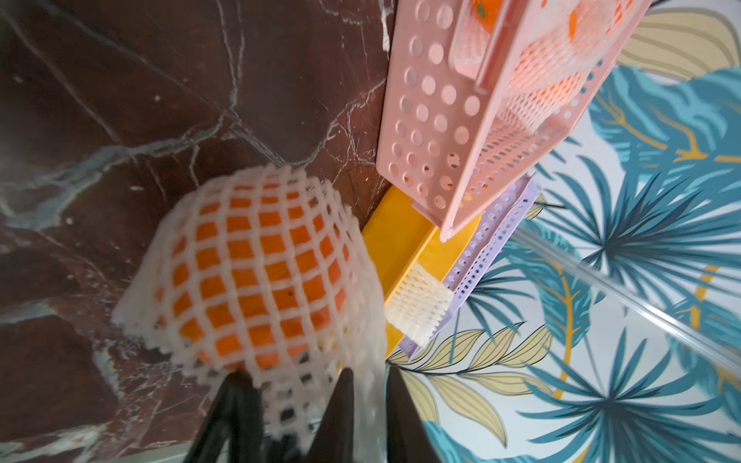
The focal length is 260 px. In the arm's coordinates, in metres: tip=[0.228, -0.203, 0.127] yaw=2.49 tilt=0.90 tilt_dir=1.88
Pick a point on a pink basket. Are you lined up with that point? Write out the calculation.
Pink basket: pixel (454, 155)
Spot straight below the gripper: (369, 377)
Offset right in the image: about 0.114 m
Offset up in the image: about 0.007 m
Image right, in the arm's axes = (cos(yaw), sin(yaw)) = (cos(2.49), sin(2.49)) = (-0.795, 0.606)
Image up, in the arm's axes = (-sin(yaw), cos(yaw)) = (-0.606, -0.795)
Move = offset right * image right + offset up * image up = 0.114 * (-0.795, 0.606) + 0.007 * (-0.606, -0.795) = (-0.095, 0.064) m
Goal = tip + move = (0.228, -0.203) + (-0.095, 0.064) = (0.133, -0.139) m
Distance to move = sqrt((-0.095)^2 + 0.064^2) = 0.115 m
Lined up (within 0.02 m)? 0.115 >= 0.02, so no
